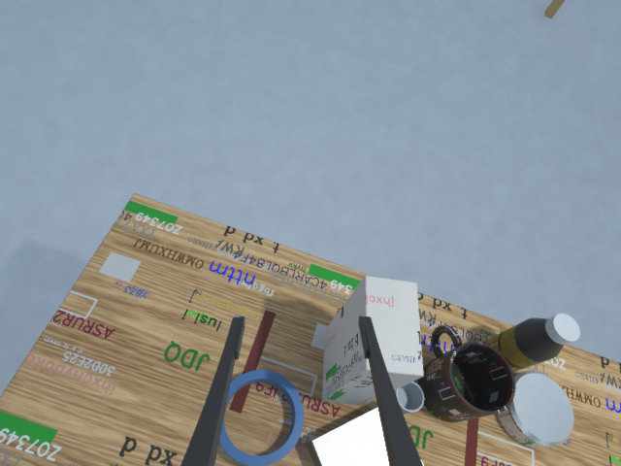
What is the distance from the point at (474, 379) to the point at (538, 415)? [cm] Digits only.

7.6

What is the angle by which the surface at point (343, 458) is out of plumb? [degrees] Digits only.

90

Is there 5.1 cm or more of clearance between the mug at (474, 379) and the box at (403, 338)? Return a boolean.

true

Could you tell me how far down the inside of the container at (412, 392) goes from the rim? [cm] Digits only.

3.0

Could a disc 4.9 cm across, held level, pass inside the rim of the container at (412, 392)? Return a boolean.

false

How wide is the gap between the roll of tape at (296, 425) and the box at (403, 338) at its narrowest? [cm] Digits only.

2.7

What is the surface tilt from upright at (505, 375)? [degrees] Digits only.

1

